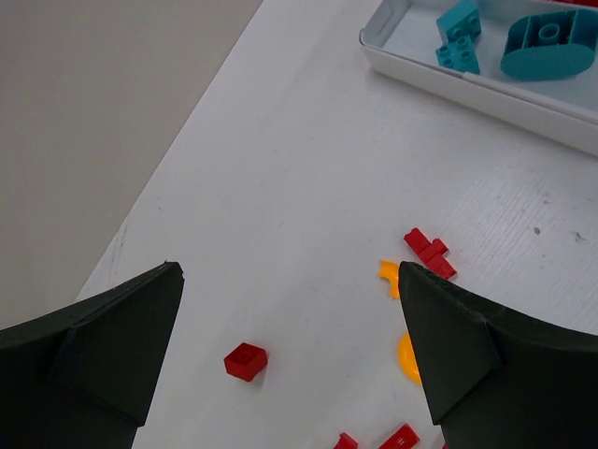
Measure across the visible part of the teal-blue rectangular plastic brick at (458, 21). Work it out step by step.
Real span ≈ 3.8 cm
Edge pixels: (436, 23), (479, 20)
Apparent span = sqrt((479 - 436)^2 + (23 - 20)^2) = 43 px
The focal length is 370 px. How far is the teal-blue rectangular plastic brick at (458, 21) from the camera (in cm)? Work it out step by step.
Distance from the camera = focal length * real span / apparent span = 370 * 3.8 / 43 = 32.7 cm
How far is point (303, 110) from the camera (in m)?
0.452
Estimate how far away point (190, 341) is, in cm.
45.5
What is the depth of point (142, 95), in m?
0.505
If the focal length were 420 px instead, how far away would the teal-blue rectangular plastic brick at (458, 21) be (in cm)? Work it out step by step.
Distance from the camera = focal length * real span / apparent span = 420 * 3.8 / 43 = 37.1 cm
